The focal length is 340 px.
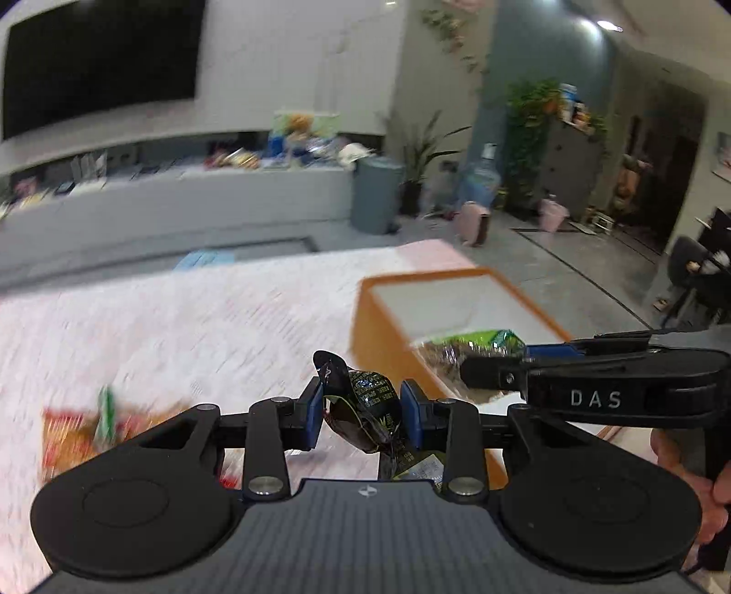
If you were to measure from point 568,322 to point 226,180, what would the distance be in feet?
5.759

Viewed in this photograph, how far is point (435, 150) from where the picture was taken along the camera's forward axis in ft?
6.920

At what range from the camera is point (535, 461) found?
65 millimetres

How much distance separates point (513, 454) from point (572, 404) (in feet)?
0.137

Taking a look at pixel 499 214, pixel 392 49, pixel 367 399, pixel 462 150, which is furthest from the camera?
pixel 499 214

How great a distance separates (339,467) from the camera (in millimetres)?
315

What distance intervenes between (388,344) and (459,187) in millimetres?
2359

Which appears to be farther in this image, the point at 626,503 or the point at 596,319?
the point at 596,319

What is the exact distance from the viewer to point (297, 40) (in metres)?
1.380

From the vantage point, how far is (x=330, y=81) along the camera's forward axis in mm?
1608

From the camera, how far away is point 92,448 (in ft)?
0.793

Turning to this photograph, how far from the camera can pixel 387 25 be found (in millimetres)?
1497

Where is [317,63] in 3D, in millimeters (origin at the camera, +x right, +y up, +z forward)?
(-273, 1333, 1509)

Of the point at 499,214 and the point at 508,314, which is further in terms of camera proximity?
the point at 499,214

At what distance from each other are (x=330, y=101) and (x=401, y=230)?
0.865 metres

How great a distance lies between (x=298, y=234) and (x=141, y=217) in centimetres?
81.8

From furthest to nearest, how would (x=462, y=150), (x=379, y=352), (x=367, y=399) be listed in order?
(x=462, y=150), (x=379, y=352), (x=367, y=399)

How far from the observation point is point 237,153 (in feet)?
5.228

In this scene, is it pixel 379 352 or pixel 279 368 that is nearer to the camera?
pixel 379 352

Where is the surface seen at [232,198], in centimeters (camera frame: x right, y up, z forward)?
(-67.0, 54.0, 155.1)

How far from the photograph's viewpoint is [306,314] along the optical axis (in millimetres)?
510

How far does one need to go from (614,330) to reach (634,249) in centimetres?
228.7

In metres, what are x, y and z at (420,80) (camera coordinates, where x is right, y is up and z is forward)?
(0.338, 1.434, 1.804)
